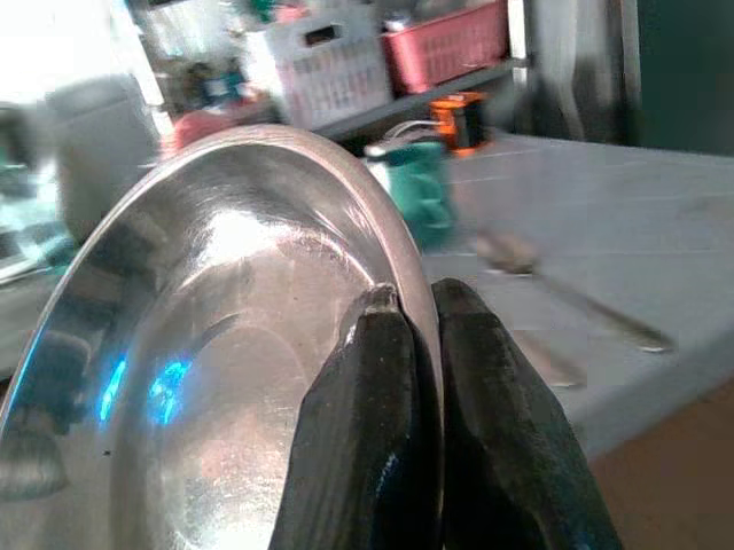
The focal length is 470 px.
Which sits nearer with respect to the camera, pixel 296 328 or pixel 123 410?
pixel 296 328

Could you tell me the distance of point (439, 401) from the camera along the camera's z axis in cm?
7.1

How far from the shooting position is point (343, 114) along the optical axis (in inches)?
35.42

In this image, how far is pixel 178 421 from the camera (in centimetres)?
15.7

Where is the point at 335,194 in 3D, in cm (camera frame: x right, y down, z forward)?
(-0.8, -1.8, 11.3)

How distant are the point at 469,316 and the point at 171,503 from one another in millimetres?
125

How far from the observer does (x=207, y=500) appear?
0.450 ft

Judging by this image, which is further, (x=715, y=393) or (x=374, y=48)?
(x=374, y=48)

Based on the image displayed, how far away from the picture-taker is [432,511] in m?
0.065

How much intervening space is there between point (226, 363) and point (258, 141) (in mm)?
73

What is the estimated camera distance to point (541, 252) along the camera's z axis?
16.15 inches

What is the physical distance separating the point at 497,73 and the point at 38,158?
0.947 meters

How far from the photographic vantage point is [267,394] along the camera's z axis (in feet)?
0.443

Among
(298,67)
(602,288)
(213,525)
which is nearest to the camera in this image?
(213,525)

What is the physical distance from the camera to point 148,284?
170 mm

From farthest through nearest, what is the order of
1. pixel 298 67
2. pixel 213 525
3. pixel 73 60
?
pixel 73 60 > pixel 298 67 > pixel 213 525

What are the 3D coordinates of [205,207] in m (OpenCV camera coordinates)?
(-0.054, -0.021, 0.155)

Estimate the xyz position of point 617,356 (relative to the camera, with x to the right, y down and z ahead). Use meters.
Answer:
(0.151, 0.052, 0.279)

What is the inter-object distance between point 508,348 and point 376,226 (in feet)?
0.114

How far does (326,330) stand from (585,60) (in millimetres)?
940

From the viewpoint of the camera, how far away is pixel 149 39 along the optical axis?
860 millimetres

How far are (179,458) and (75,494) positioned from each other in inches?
1.49

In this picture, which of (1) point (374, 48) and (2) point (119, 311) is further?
(1) point (374, 48)
